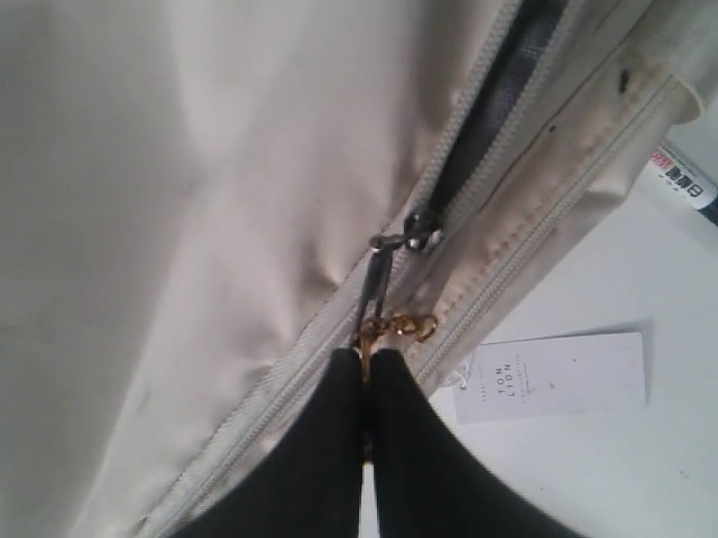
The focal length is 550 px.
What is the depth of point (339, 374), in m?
0.102
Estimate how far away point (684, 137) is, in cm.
29.6
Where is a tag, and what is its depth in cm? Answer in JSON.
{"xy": [577, 374], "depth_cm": 31.9}
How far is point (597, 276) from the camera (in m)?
0.312
